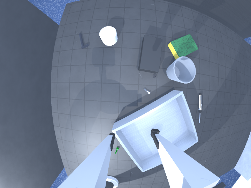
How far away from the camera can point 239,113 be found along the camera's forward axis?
12.81 inches

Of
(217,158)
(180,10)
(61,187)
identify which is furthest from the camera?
(217,158)

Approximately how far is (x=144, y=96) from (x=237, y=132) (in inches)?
26.15

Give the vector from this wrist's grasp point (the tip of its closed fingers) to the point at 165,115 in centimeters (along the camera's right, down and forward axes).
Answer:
(11.9, 0.5, 16.6)

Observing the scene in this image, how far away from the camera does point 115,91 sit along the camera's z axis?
321mm

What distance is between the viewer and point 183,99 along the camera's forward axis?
26.2cm

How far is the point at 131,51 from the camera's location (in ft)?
1.012

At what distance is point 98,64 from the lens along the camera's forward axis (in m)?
0.314

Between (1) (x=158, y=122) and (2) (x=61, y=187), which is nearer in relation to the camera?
(2) (x=61, y=187)

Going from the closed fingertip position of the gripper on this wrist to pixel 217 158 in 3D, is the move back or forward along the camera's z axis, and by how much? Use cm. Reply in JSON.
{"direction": "forward", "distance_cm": 19.4}

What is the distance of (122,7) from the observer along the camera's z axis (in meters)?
0.291

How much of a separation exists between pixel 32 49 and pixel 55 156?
0.644 meters

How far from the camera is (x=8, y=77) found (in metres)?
0.213

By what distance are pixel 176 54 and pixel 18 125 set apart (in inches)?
26.15

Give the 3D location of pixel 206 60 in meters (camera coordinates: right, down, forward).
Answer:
(0.312, -0.129, 0.306)

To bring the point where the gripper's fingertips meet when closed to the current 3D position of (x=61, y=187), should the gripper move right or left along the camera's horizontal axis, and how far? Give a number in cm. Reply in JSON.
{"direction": "left", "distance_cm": 5.6}

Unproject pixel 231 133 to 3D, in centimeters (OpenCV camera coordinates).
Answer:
(60.0, 22.5, 33.7)

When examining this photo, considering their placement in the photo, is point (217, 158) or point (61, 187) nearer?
point (61, 187)

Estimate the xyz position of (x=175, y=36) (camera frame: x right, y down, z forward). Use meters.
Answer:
(0.177, -0.203, 0.300)

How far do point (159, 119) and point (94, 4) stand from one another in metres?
0.492

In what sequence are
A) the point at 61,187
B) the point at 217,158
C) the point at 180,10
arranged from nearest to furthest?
the point at 61,187 < the point at 180,10 < the point at 217,158

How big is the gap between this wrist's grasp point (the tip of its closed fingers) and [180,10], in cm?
46.9

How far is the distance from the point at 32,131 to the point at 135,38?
0.609m

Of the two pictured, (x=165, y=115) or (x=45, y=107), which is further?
(x=45, y=107)

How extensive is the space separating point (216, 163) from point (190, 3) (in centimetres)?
95.2

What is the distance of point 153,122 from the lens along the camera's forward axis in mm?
326

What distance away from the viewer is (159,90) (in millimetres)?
319
